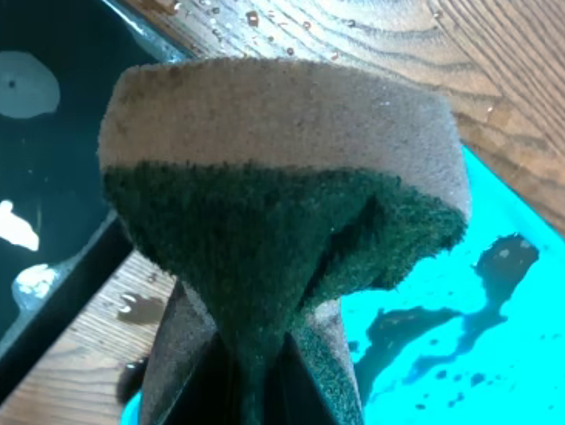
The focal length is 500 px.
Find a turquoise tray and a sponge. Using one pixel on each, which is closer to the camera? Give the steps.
Turquoise tray: pixel (514, 362), depth: about 40.2 cm
Sponge: pixel (284, 166), depth: about 6.4 cm
Depths: 6.4 < 40.2
Closer to the camera: sponge
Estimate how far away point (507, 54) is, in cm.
27.9
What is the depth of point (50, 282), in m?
0.285
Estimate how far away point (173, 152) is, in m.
0.066
